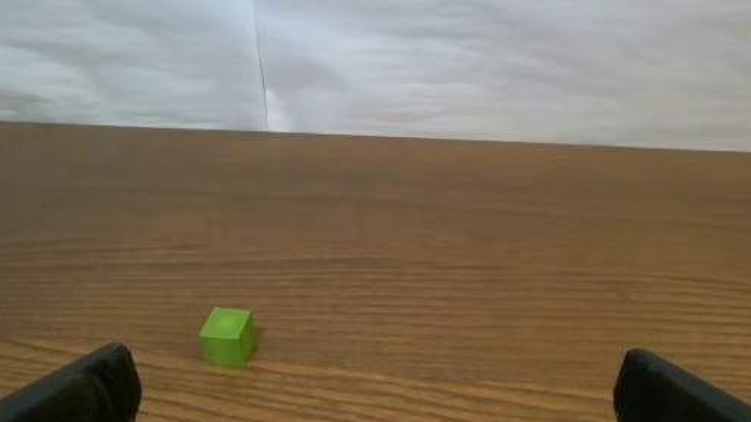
Suppose two grippers wait at opposite side edges of the image. Which one, right or left, has the shorter reach to the green cube located at (229, 339)?
A) left
B) right
A)
If the picture stays fixed, which way must the frame move to put the green cube located at (229, 339) in the centre, left or right?
A) right
B) left
B)
